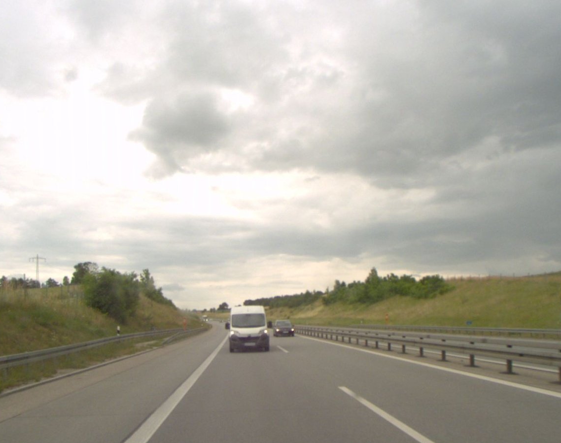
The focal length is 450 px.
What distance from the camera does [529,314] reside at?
4131 cm

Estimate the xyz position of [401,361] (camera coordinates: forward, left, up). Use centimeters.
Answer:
(1617, -436, -512)

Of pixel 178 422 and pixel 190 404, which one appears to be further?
pixel 190 404

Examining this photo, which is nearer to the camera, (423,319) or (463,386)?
(463,386)

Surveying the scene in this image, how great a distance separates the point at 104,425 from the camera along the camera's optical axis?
676cm

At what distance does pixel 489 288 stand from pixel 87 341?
5530 centimetres

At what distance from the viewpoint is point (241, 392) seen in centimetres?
984

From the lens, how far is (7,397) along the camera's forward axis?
9223mm

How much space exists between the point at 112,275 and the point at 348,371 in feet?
98.1

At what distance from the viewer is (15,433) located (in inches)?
246

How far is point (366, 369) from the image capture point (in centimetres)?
1398

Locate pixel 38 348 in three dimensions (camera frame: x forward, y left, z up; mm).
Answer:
(15431, 9105, -4592)

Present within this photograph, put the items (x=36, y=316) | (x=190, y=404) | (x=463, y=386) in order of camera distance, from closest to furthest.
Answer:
(x=190, y=404) < (x=463, y=386) < (x=36, y=316)

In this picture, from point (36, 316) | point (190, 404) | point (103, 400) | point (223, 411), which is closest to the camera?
point (223, 411)

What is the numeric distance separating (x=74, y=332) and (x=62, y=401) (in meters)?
13.6

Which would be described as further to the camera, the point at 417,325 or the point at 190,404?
the point at 417,325

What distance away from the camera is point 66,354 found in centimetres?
1518

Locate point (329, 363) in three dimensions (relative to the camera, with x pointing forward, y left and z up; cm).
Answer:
(1618, -178, -525)

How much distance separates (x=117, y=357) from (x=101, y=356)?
2.56 ft

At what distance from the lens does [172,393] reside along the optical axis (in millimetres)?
9801

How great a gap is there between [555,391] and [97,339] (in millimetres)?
21574

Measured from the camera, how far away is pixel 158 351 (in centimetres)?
2549

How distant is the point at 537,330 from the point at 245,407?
102ft
